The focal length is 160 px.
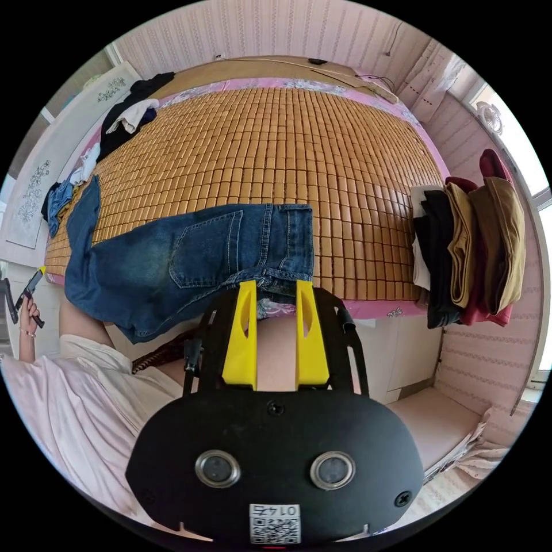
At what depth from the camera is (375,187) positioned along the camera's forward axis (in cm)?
33.1

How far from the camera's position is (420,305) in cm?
30.5

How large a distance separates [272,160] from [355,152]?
0.253 m

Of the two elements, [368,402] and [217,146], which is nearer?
[368,402]

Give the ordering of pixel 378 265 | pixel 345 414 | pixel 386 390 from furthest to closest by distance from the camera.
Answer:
1. pixel 386 390
2. pixel 378 265
3. pixel 345 414

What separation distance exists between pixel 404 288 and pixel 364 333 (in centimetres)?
67.2

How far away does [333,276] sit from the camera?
12.25 inches

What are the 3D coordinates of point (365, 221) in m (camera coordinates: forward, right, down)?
(0.322, 0.200, -0.139)

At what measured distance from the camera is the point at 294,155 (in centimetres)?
33.6

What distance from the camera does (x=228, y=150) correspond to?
34.1 centimetres

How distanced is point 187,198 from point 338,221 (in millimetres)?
358

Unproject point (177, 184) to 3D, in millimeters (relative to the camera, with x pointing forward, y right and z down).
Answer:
(332, -266, -257)

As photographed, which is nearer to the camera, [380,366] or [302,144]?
[302,144]

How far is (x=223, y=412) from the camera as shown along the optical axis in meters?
0.042

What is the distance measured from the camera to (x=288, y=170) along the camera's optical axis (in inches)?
13.03

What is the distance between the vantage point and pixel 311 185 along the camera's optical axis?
0.330 meters

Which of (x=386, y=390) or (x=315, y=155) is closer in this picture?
(x=315, y=155)

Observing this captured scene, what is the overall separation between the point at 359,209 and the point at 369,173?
5.47 inches

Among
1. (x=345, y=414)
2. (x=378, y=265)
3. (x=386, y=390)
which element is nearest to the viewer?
(x=345, y=414)

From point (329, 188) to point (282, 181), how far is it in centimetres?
11.2

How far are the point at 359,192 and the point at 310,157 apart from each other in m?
0.153

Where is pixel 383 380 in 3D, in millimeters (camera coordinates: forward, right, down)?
(836, 715, 667)

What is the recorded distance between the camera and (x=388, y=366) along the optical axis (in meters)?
0.847
